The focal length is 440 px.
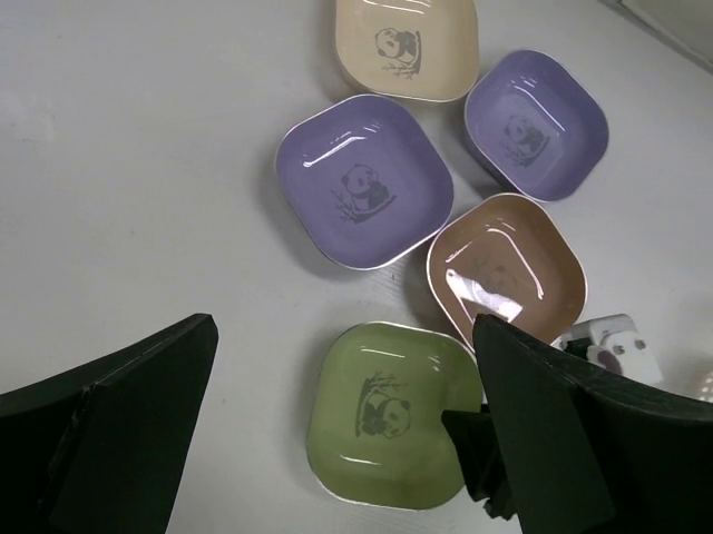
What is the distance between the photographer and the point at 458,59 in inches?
17.29

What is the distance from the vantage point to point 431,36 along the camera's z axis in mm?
449

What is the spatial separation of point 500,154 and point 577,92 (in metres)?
0.104

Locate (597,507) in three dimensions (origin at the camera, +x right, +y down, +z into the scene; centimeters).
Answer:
(4.1, 4.1, 7.5)

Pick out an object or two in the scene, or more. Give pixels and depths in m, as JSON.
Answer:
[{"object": "green plate", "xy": [391, 413], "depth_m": 0.384}, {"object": "pink-brown plate", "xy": [507, 267], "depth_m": 0.430}, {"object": "cream plate", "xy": [407, 45], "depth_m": 0.444}]

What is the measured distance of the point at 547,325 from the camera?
41.4 cm

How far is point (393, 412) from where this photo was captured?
1.263 feet

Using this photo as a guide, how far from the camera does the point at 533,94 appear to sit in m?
0.461

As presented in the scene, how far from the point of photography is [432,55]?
44.7 centimetres

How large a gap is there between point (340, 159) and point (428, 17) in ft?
0.617

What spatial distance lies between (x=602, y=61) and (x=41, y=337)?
2.053ft

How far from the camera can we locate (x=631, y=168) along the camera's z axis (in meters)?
0.485

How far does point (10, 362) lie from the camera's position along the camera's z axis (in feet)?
1.074

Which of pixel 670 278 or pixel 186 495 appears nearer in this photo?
pixel 186 495

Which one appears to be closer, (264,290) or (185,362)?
(185,362)

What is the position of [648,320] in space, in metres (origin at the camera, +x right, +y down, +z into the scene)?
(0.308, 0.051, 0.460)

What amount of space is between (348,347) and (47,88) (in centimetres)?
33.6

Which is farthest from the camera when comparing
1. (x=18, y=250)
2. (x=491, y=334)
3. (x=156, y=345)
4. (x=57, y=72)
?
(x=57, y=72)
